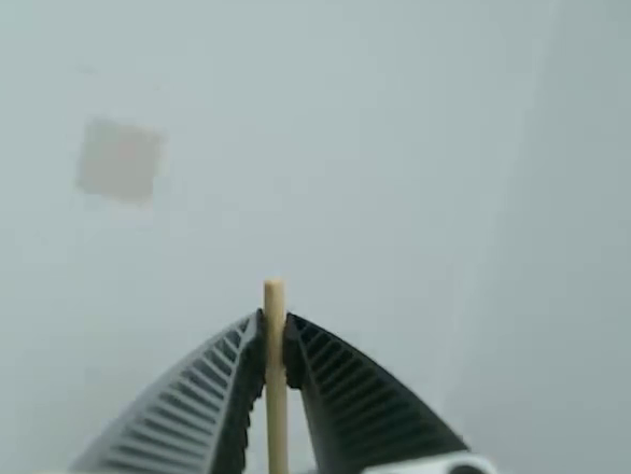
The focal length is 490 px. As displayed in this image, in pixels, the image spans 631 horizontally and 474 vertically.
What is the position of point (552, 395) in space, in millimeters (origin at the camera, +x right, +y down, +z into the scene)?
(297, 199, 613)

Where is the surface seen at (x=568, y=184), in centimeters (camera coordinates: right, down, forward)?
(31.0, -6.4, 60.8)

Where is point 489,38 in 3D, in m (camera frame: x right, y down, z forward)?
(0.201, -0.229, 0.573)

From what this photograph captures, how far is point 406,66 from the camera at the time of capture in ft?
1.682

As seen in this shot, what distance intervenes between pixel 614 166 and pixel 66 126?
0.567m

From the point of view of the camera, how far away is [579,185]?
59.8cm

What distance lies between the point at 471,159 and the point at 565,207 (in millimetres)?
128

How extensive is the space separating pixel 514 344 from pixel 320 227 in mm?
337

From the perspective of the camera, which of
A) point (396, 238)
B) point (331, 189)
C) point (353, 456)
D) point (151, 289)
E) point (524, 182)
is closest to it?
point (353, 456)

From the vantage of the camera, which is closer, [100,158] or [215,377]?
[215,377]

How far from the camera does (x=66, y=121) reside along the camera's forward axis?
1.101 ft

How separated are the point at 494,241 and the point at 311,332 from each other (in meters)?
0.610

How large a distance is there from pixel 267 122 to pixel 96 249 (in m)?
0.178

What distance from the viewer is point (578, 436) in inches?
23.16

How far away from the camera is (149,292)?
41.1cm

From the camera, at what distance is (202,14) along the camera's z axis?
371mm

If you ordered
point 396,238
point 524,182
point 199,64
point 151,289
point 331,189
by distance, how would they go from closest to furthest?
point 199,64, point 151,289, point 331,189, point 396,238, point 524,182

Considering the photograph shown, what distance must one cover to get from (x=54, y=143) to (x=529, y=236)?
0.556 meters

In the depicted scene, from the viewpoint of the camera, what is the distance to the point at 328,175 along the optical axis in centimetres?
49.3

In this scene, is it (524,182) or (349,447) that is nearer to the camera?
(349,447)

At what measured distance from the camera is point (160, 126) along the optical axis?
376mm

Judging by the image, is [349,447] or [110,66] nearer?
[349,447]

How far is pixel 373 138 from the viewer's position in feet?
1.686
